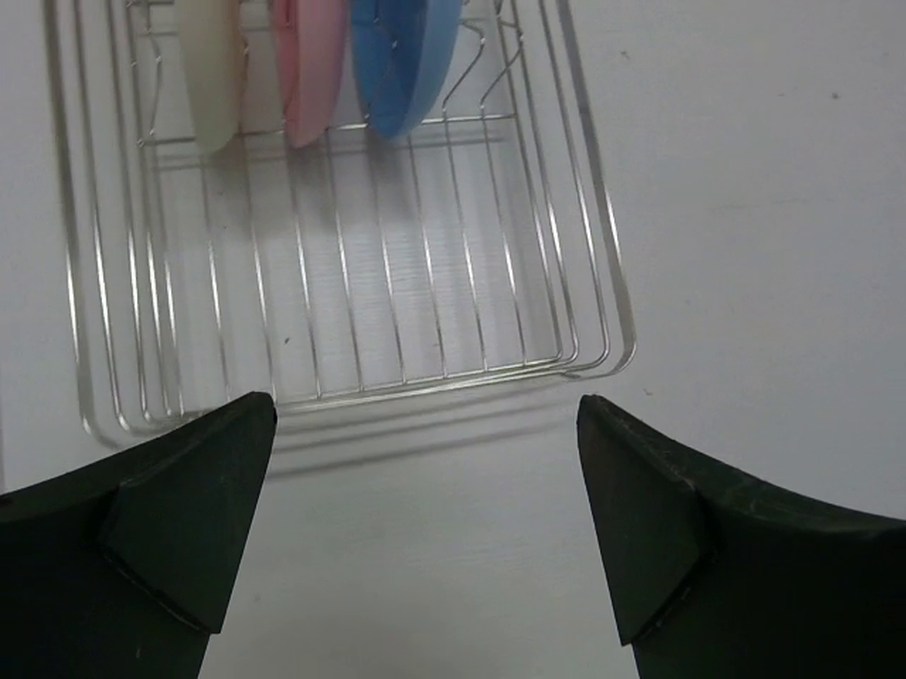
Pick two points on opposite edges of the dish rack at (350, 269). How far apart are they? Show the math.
Real size: about 41.3 cm
Edges: (65, 225), (602, 175)
Size in pixels = sqrt((602 - 65)^2 + (225 - 175)^2) = 539 px
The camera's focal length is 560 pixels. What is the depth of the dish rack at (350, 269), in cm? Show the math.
Distance = focal length * real size / size in pixels = 560 * 41.3 / 539 = 42.9 cm
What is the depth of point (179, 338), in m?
0.395
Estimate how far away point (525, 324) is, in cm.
43.5
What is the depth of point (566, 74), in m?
0.470
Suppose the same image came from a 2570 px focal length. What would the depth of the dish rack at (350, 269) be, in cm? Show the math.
Distance = focal length * real size / size in pixels = 2570 * 41.3 / 539 = 196.9 cm
